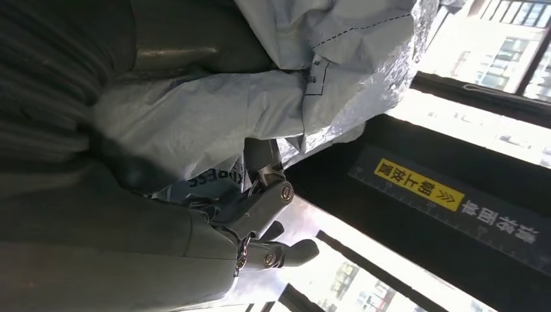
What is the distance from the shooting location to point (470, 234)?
0.249m

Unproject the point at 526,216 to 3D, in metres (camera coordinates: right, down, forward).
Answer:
(0.215, 0.048, 0.237)

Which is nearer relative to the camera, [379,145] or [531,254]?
[531,254]

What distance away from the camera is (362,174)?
0.311m

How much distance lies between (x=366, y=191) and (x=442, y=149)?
0.288 ft

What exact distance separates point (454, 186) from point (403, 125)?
83mm

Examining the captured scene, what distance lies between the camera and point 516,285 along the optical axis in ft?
0.732

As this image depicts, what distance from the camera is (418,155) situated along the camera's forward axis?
0.294 meters

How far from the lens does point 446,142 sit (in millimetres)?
287

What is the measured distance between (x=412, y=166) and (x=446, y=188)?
3.8 centimetres

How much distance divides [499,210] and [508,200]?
12 mm

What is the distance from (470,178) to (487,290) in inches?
3.88

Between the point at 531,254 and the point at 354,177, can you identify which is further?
the point at 354,177

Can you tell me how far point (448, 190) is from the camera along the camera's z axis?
0.886 ft

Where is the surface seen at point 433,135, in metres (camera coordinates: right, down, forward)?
(0.167, -0.026, 0.295)

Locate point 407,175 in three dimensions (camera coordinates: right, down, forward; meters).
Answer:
(0.138, 0.016, 0.291)

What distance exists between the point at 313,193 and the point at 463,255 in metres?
0.156

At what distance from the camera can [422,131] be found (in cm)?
30.1

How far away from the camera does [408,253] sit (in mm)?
266

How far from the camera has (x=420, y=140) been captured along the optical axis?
11.76 inches
